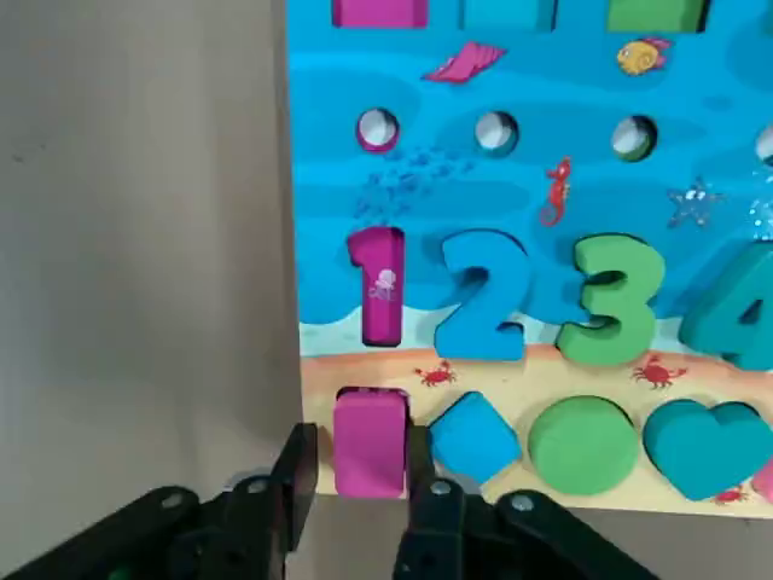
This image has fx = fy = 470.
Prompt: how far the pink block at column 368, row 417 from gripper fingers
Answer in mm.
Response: 21

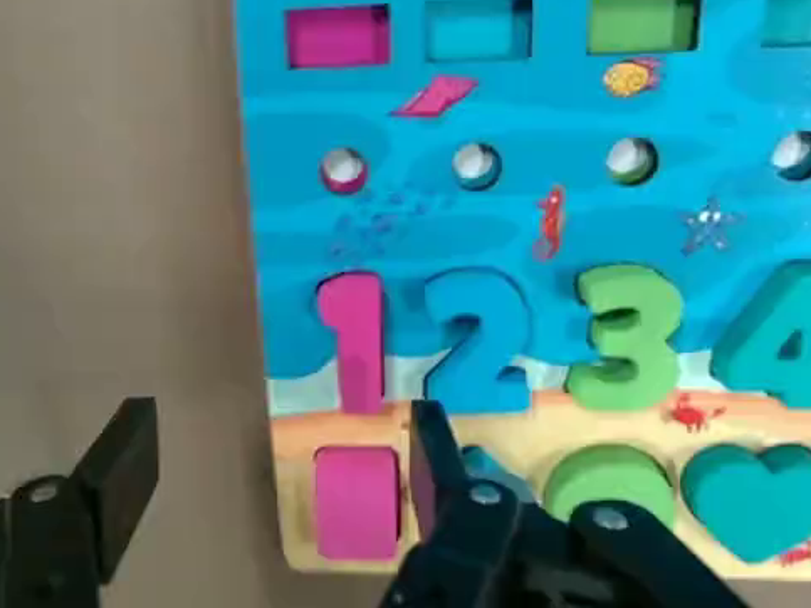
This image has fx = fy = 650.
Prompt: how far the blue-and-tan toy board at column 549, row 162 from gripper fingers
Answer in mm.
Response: 87

